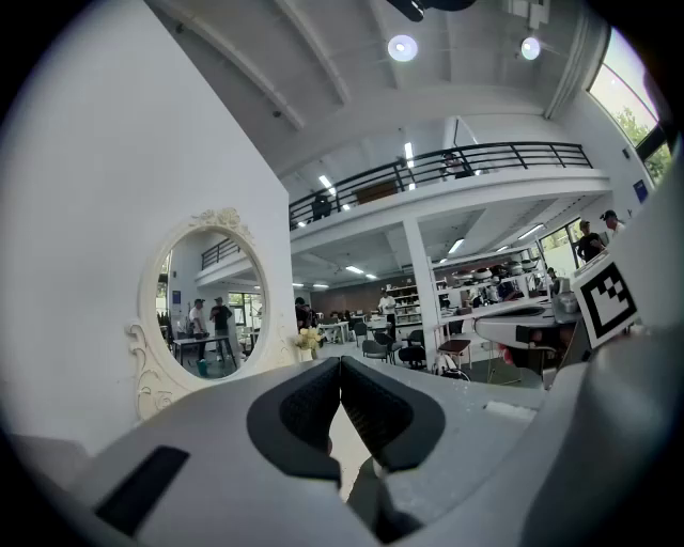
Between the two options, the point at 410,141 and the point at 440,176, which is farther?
the point at 410,141

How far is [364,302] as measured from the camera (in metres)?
5.437

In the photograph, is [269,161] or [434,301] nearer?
[434,301]

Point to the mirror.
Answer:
[203, 303]

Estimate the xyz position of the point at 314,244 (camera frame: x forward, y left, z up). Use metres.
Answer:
(3.057, 0.513, 0.574)

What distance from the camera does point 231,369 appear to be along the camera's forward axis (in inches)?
18.90

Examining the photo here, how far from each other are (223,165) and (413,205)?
101.17 inches

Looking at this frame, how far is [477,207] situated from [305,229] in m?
3.121

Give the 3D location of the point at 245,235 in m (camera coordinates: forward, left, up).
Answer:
(0.628, 0.415, 0.166)

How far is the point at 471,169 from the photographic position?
6.946ft

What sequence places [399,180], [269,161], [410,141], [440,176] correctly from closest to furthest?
[440,176] → [399,180] → [410,141] → [269,161]

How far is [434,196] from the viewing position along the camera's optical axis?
2.226 m

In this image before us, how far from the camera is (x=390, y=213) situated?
8.253 ft

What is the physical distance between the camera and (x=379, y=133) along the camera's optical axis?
2.964m

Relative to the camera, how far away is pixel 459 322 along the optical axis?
8.538 feet

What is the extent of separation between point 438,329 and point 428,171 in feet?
9.535

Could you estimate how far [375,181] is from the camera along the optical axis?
3.101 metres

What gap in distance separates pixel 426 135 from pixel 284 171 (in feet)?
12.781
